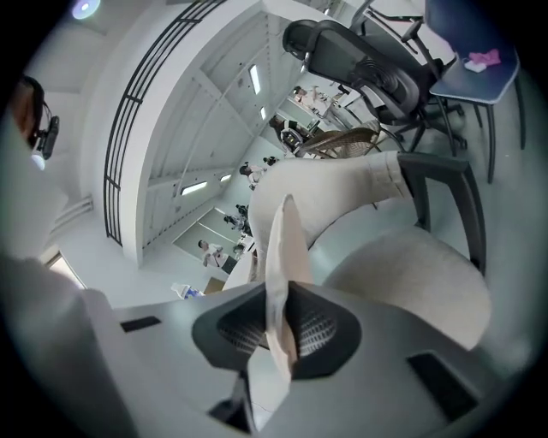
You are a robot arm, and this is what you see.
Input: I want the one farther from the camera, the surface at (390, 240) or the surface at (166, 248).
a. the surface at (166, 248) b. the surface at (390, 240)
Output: a.
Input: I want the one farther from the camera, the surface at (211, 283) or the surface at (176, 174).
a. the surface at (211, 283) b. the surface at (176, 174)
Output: a.
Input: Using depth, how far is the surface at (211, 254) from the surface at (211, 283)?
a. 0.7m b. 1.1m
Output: a.
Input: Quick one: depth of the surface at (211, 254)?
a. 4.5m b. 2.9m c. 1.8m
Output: b.
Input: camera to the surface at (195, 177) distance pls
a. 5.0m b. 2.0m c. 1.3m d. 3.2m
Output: d.
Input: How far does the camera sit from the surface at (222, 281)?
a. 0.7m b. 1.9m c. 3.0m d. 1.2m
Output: c.
